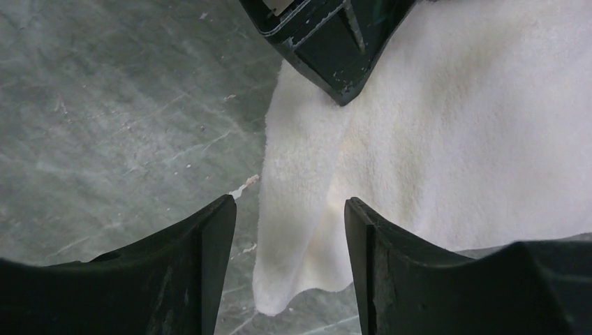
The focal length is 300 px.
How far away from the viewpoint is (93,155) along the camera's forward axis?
0.182m

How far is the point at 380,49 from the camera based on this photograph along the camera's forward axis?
13.7cm

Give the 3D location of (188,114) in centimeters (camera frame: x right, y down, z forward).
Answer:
(-6.8, -3.1, 18.2)

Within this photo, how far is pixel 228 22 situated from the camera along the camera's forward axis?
17.3 centimetres

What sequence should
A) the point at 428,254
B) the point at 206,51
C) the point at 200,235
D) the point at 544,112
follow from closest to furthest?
the point at 428,254 → the point at 200,235 → the point at 206,51 → the point at 544,112

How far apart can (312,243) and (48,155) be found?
6.62 inches

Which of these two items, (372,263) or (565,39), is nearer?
(372,263)

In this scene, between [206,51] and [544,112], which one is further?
[544,112]

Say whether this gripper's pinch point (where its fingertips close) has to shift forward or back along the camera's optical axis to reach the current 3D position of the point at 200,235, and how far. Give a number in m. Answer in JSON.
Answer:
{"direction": "back", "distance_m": 0.052}

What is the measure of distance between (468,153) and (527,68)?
62 millimetres

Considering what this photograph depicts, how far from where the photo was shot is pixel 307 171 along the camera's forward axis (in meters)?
0.173

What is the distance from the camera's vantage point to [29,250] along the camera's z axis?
19.1 centimetres

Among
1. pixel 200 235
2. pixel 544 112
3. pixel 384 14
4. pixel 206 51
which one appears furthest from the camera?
pixel 544 112

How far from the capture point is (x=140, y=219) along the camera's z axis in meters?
0.194

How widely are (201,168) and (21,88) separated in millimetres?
108

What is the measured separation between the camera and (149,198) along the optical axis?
191 mm

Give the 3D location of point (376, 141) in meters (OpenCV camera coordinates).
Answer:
(0.047, -0.015, 0.189)

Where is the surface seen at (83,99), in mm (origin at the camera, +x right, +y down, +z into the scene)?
(-127, -39, 175)

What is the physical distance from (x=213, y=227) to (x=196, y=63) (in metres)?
0.108

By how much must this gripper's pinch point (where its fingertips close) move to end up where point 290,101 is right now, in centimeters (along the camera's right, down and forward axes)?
(-0.1, -5.6, 2.8)

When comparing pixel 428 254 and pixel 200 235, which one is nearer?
pixel 428 254

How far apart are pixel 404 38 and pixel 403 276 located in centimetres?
16.0

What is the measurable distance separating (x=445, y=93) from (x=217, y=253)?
16.3cm

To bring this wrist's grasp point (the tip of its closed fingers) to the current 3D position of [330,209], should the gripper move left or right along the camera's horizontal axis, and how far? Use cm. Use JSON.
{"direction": "right", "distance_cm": 2.4}

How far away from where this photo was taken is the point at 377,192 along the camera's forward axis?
0.197 meters

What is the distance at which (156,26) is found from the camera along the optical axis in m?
0.170

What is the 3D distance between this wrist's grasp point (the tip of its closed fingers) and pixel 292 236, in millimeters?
37
